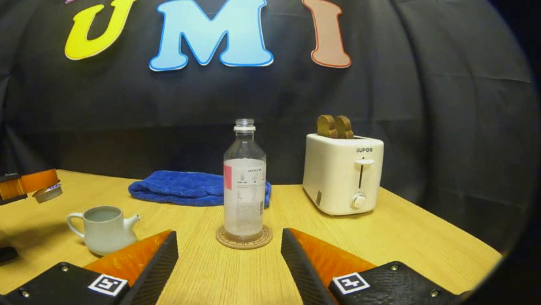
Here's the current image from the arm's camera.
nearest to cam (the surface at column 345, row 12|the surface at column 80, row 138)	surface at column 80, row 138
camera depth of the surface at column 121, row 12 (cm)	40.1
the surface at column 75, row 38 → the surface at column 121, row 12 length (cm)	21.3
